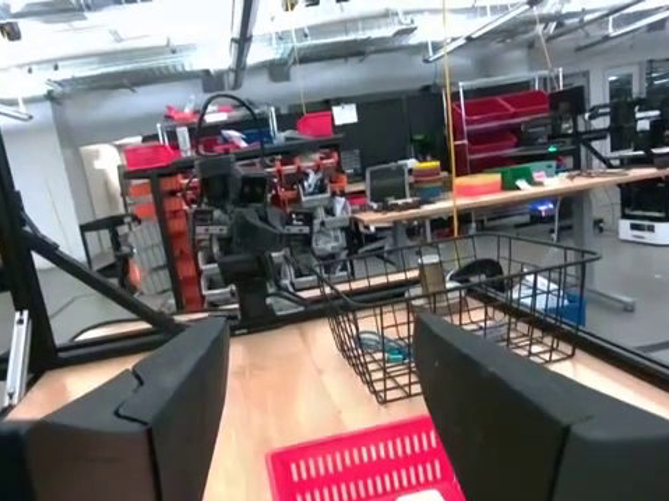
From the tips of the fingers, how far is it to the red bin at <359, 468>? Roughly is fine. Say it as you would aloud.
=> Twenty-eight centimetres.
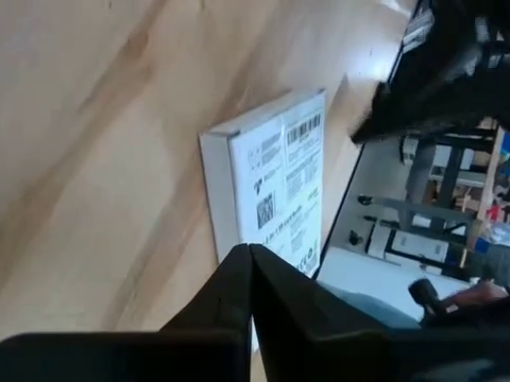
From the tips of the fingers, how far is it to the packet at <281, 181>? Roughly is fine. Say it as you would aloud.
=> Six centimetres.
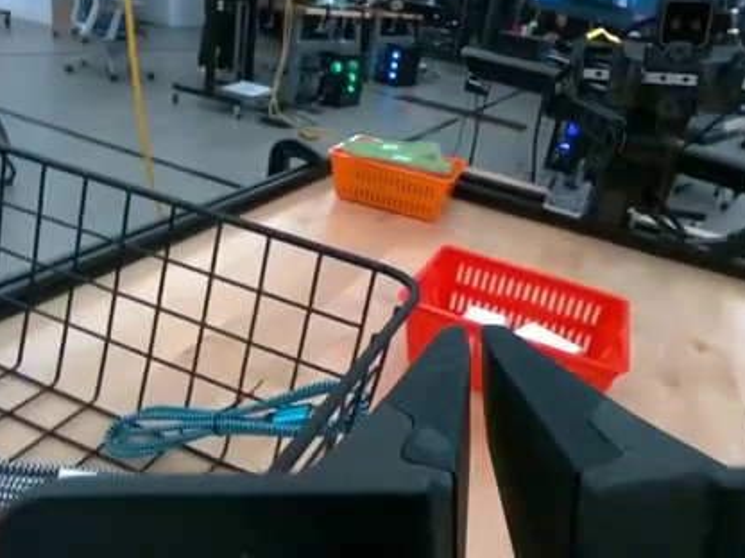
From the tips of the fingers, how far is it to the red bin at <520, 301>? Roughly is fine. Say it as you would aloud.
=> Thirty-six centimetres.
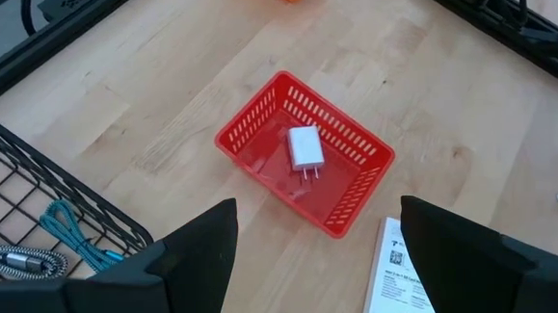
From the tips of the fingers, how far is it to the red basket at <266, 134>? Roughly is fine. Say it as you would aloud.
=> Twenty-six centimetres.
